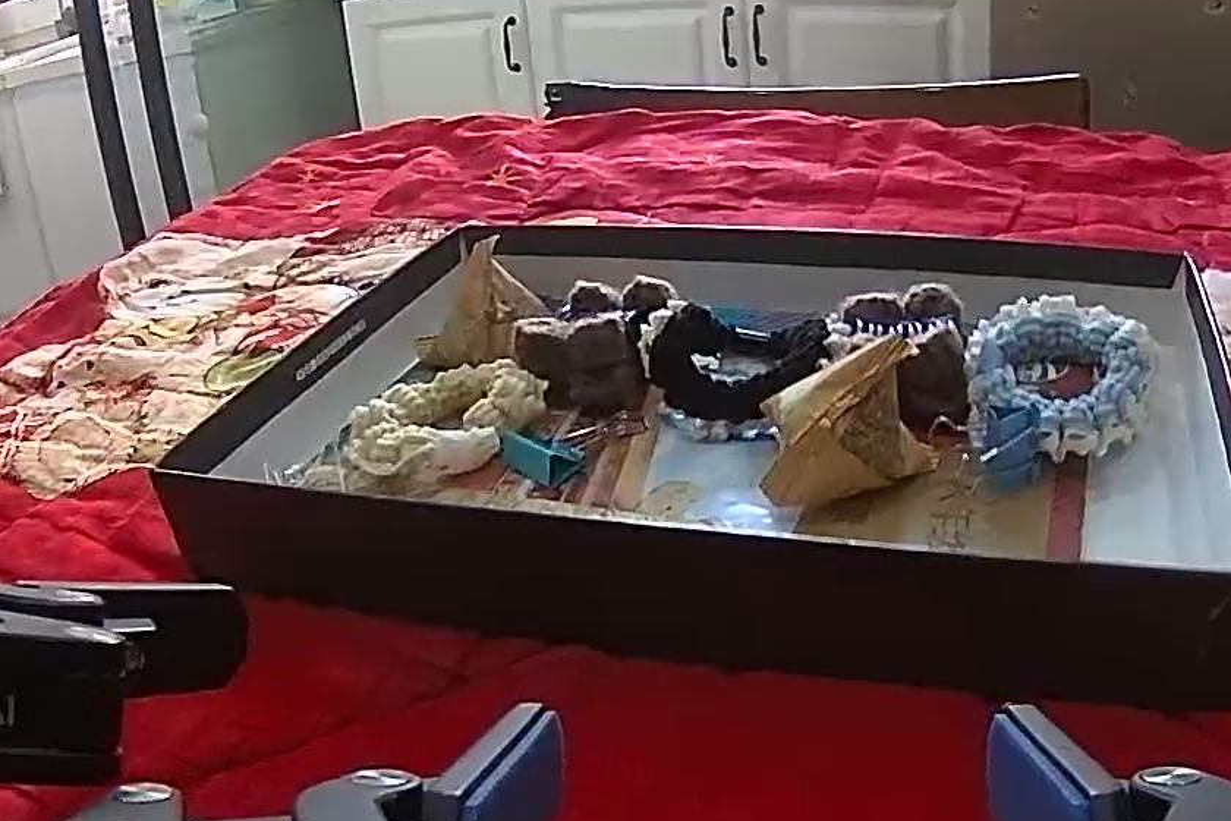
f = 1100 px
Which of the pale blue scrunchie at pixel (x=1033, y=333) or the black scrunchie at pixel (x=692, y=333) would a right-to-left scan of the image pass over second?
A. the pale blue scrunchie
B. the black scrunchie
-> B
After spinning the image half a turn, is the pale blue scrunchie at pixel (x=1033, y=333) on the right-hand side?
A. yes
B. no
-> B
